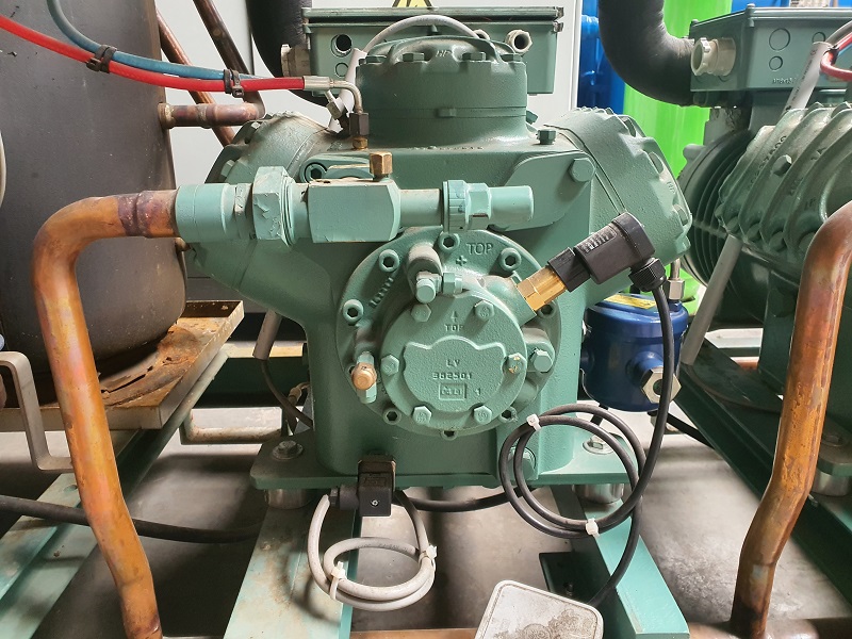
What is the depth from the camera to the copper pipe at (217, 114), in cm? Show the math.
Opposite edges: (158, 116), (263, 114)
True size across the view ~ 14.0 cm
Apparent size = sqrt((263 - 158)**2 + (116 - 114)**2) = 105 px
Focal length ~ 640 px
Distance = focal length * true size / apparent size = 640 * 14.0 / 105 = 85.3 cm
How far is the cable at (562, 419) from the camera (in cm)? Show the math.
Opposite edges: (672, 328), (506, 497)
True size across the view ~ 20.0 cm
Apparent size = sqrt((672 - 506)**2 + (497 - 328)**2) = 237 px
Distance = focal length * true size / apparent size = 640 * 20.0 / 237 = 54.0 cm
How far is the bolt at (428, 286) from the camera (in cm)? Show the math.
Opposite edges: (425, 271), (425, 304)
True size across the view ~ 2.4 cm
Apparent size = 304 - 271 = 33 px
Distance = focal length * true size / apparent size = 640 * 2.4 / 33 = 46.5 cm
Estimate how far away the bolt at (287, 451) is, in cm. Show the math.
Opposite edges: (271, 454), (302, 446)
True size across the view ~ 3.1 cm
Apparent size = sqrt((302 - 271)**2 + (454 - 446)**2) = 32 px
Distance = focal length * true size / apparent size = 640 * 3.1 / 32 = 62.0 cm
